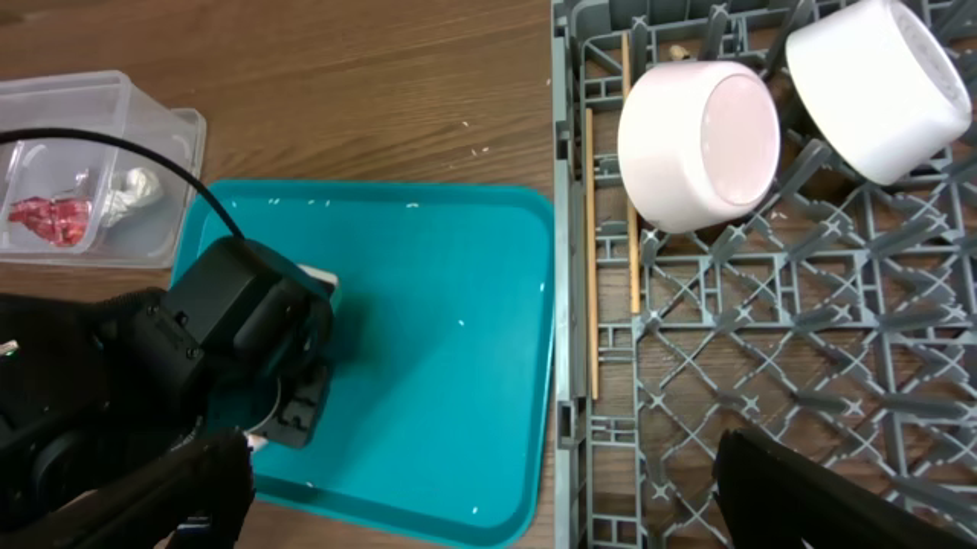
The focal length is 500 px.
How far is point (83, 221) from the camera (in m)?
0.58
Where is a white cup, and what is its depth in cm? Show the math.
Position in the image: (699, 128)
Opposite edges: (699, 63), (699, 227)
Span in the image = 227 − 63 = 164 px
Real span ≈ 10.2 cm
Depth = focal length × real span ÷ span in the image = 500 × 10.2 ÷ 164 = 31.1 cm
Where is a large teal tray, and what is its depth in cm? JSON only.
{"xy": [419, 464], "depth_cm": 42.5}
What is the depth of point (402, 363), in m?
0.45
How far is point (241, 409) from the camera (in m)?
0.31
